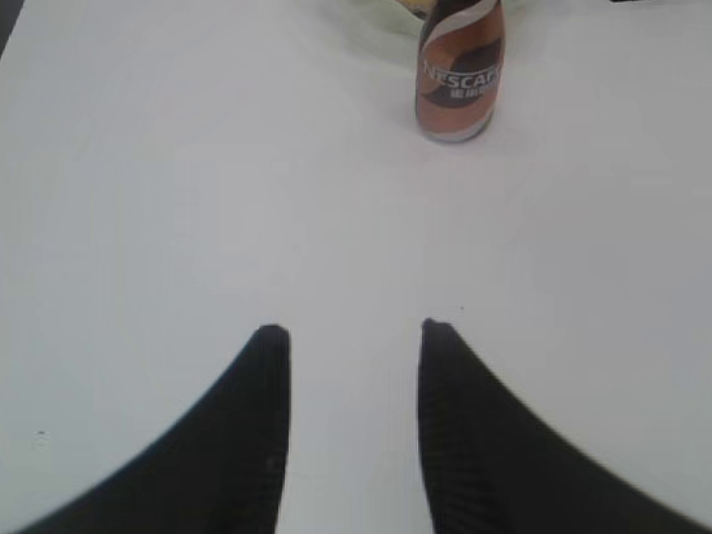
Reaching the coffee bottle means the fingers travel 7 centimeters to the right, 2 centimeters up and 31 centimeters forward.
